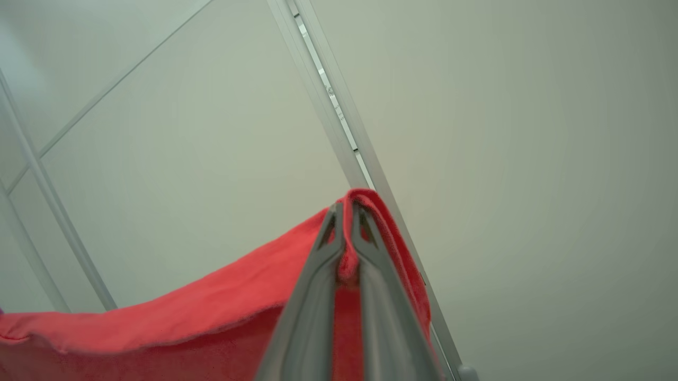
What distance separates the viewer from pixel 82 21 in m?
0.549

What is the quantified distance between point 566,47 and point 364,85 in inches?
11.07

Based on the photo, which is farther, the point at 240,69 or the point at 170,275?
the point at 170,275

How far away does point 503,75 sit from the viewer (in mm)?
370

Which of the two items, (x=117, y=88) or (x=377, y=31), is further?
(x=117, y=88)

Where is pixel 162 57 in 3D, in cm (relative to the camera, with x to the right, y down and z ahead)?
(-36.1, -27.2, 52.7)

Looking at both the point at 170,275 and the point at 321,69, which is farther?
the point at 170,275

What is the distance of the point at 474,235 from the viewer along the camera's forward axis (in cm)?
44.2

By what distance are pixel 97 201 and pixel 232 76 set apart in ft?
1.725

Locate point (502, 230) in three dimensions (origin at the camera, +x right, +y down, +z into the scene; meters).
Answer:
(0.274, 0.069, 0.428)

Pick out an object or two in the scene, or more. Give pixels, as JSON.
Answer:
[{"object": "garment", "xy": [159, 328]}]

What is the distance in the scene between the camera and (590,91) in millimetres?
337

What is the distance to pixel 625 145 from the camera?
34.2cm

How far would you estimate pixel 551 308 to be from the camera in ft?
1.430

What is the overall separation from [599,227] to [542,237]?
7.9 cm

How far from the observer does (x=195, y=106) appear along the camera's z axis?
533 mm

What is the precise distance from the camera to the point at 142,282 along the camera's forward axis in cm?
68.7

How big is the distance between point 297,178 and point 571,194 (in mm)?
451
